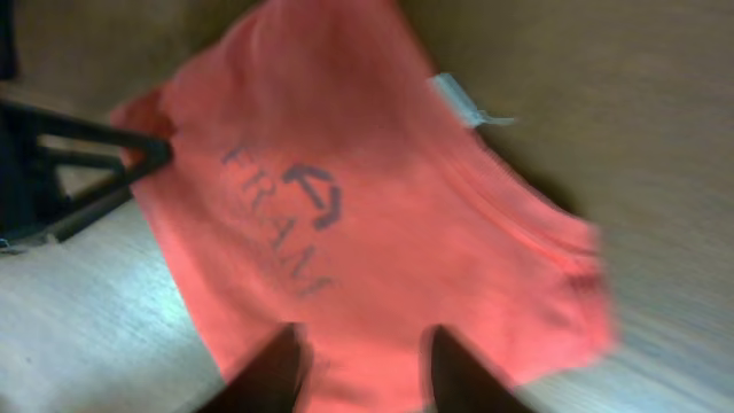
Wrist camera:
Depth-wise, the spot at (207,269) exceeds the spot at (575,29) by 6.7 cm.
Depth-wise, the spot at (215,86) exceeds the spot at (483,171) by 4.4 cm.
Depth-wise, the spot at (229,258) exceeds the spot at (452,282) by 4.0 cm.
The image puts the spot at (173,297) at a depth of 28.2 cm.
